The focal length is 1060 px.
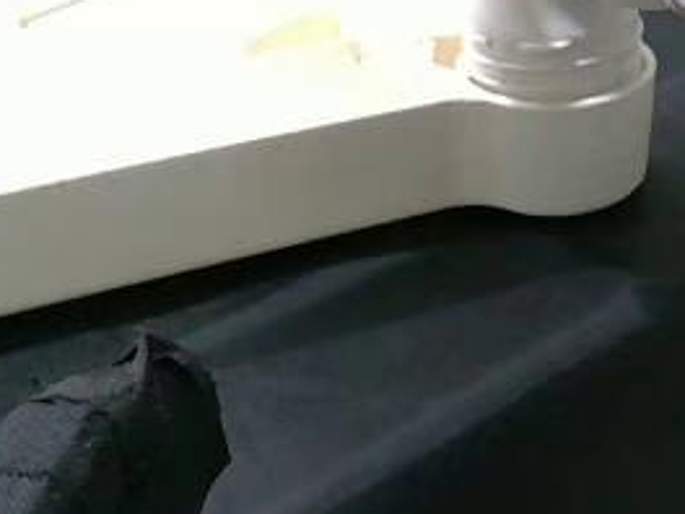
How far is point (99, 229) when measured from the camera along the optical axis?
11.09 inches

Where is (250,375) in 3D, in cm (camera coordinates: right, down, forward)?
(-2.3, 3.0, 26.3)

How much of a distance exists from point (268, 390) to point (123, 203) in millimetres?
64

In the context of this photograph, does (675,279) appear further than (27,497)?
Yes

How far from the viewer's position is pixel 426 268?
290mm

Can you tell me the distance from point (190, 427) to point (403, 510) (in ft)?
0.46

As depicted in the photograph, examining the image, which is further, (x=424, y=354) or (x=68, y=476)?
(x=424, y=354)

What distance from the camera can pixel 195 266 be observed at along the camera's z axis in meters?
0.29

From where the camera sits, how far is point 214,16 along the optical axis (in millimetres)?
425

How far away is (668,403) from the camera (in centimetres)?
26.7

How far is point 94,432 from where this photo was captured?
3.23 inches

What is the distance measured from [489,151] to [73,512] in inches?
9.07

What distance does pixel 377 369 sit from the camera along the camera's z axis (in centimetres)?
25.9

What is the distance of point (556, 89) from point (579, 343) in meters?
0.07

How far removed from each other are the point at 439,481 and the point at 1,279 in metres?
0.13

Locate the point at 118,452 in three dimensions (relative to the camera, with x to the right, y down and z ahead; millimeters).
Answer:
(-17, 16, 84)

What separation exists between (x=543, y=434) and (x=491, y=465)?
0.052ft

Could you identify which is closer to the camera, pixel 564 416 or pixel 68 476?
pixel 68 476

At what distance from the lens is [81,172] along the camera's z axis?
27.3cm

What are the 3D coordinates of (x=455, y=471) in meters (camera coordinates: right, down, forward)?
(0.026, 0.049, 0.236)

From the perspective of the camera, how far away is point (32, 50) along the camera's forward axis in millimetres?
416
